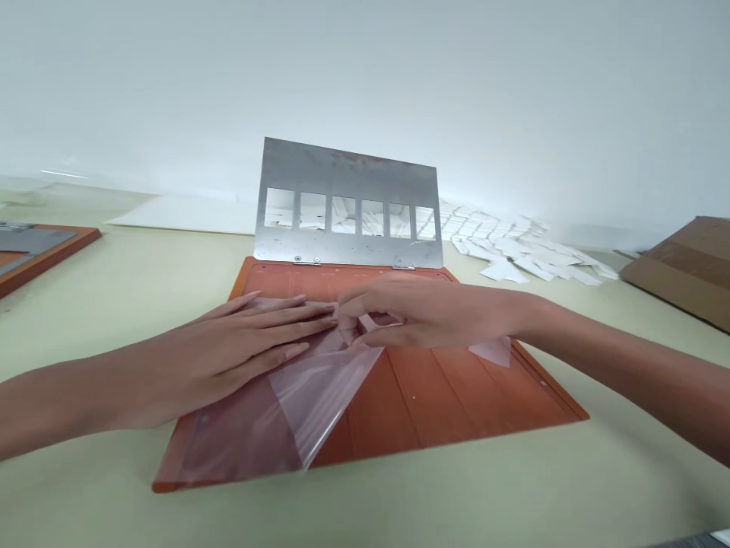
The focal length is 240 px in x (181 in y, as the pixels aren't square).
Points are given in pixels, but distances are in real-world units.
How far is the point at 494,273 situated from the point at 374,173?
31.3 cm

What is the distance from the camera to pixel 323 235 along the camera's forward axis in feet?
1.117

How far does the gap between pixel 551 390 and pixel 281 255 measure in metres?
0.343

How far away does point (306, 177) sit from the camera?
344 mm

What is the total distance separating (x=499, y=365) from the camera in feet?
0.784

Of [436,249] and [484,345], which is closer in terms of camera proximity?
[484,345]

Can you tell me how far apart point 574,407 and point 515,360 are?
0.189ft

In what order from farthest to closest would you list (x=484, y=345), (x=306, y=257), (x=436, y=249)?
(x=436, y=249)
(x=306, y=257)
(x=484, y=345)

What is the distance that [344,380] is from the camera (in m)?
0.183

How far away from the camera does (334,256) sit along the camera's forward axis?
33.9 centimetres

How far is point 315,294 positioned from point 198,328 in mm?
129

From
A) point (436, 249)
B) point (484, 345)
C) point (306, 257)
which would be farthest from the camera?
point (436, 249)

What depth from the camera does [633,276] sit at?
0.532m

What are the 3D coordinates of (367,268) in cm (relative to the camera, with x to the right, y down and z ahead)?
(0.2, -1.0, 35.2)

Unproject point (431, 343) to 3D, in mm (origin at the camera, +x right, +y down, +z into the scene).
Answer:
(43, 61, 159)

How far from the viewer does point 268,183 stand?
1.081 feet

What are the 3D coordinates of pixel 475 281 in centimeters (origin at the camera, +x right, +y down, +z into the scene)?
(18.6, 1.5, 41.3)

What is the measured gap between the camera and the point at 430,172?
0.414 meters

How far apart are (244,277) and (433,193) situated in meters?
0.343

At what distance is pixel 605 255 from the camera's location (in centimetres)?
76.0

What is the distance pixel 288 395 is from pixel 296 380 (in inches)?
0.54

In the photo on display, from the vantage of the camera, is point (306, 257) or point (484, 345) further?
point (306, 257)
